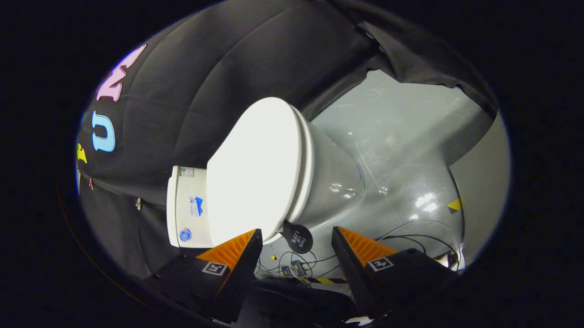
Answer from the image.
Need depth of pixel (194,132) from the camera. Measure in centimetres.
57.7cm
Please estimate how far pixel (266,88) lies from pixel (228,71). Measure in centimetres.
18.4cm
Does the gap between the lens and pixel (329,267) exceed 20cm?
yes
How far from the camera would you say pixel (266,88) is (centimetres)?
51.8cm
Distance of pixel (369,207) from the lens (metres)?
0.403m
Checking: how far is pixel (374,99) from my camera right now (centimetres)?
43.7cm
